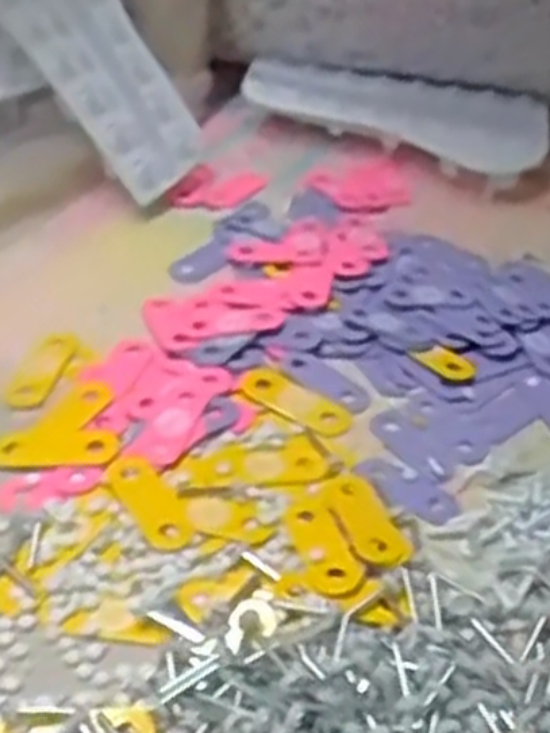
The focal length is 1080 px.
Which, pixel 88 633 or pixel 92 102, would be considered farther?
pixel 92 102

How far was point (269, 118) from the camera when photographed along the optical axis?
2.732ft

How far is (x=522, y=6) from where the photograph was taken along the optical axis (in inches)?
28.72

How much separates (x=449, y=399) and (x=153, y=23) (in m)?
0.387

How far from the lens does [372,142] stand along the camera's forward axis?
2.633ft

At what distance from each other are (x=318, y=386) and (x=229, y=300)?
89mm

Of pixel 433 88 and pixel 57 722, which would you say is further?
pixel 433 88

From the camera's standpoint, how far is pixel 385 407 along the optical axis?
0.596m

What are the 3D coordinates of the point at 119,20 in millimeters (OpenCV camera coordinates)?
(-103, -229, 737)

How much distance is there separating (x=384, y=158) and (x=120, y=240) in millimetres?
210

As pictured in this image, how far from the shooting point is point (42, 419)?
0.570m

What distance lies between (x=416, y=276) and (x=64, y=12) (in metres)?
0.288

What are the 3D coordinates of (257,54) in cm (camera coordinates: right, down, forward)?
(-1.3, -23.9, 84.4)

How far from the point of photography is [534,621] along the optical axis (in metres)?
0.482

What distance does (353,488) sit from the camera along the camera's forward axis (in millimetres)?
539

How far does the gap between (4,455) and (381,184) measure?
346 millimetres

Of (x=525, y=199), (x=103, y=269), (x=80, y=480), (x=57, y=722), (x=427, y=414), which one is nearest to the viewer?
(x=57, y=722)

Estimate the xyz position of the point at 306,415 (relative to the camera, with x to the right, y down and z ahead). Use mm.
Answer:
(17, 27, 584)

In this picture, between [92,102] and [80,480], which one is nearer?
[80,480]

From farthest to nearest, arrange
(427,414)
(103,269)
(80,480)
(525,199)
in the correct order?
(525,199)
(103,269)
(427,414)
(80,480)

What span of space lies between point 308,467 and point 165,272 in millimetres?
191

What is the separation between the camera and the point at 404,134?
790 millimetres

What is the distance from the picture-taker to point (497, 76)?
0.809 m
